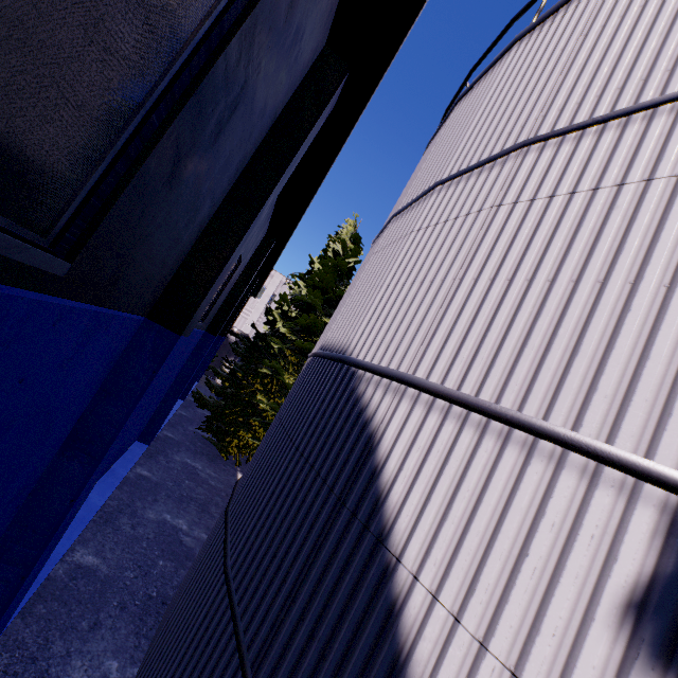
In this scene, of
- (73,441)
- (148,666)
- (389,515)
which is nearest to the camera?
(389,515)

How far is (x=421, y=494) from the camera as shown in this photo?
2.77 m

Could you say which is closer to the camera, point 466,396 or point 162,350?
point 466,396

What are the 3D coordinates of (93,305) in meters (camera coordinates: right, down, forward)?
(-2.11, -0.29, 2.92)

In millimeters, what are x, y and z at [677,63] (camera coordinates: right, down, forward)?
(3040, -2479, 3045)

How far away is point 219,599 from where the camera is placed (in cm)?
414

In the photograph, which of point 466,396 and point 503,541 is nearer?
point 503,541

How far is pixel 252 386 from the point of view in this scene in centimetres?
1644

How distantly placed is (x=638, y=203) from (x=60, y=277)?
4.23 m

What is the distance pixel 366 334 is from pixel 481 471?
2.47 m

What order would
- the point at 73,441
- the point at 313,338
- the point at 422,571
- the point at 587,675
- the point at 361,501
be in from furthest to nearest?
1. the point at 313,338
2. the point at 73,441
3. the point at 361,501
4. the point at 422,571
5. the point at 587,675

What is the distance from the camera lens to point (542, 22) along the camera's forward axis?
527cm

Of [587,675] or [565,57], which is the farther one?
[565,57]

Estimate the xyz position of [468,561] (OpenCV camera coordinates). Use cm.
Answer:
(88, 151, 230)

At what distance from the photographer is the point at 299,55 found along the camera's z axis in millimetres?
4328

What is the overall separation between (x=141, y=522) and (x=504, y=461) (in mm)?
9991

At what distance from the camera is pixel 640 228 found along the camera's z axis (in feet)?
8.44

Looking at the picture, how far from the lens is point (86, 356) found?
338 cm

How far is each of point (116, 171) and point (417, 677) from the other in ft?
12.5

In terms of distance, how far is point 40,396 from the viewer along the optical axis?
115 inches

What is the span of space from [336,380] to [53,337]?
3.02 meters

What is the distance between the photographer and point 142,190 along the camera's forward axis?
8.30 ft

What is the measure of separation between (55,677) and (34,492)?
300 cm
